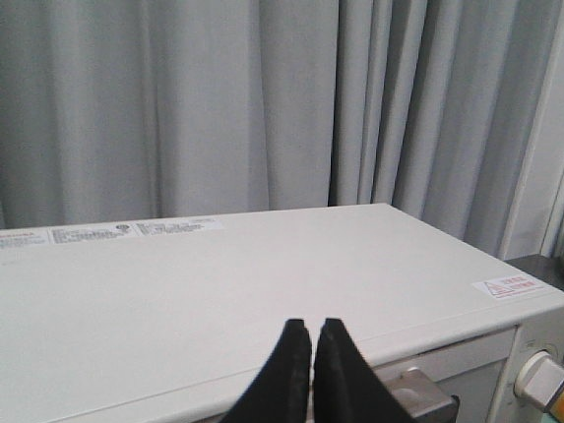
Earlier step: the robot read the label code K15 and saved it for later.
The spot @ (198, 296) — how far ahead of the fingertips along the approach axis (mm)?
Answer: about 142 millimeters
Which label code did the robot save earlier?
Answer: The code was K15
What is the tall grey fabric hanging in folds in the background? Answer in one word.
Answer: Curtain
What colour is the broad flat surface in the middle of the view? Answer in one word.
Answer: White
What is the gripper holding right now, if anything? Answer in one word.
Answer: Nothing
